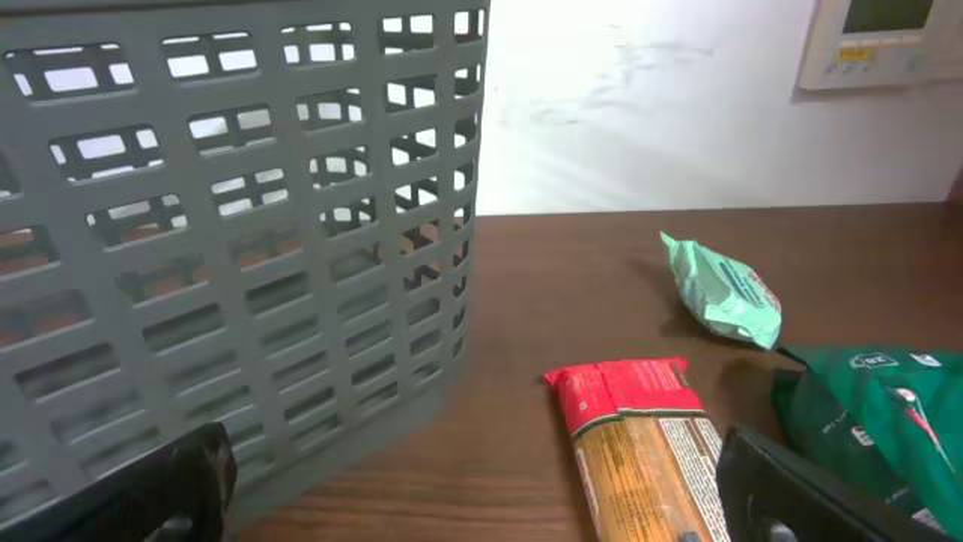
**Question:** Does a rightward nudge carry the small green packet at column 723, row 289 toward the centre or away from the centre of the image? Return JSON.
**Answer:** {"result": "away from the centre"}

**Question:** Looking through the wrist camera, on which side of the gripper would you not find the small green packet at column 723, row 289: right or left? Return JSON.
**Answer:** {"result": "left"}

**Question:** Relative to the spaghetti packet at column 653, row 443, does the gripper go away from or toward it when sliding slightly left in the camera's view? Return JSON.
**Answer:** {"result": "away from"}

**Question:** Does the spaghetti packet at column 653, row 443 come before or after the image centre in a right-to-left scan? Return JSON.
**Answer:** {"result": "before"}

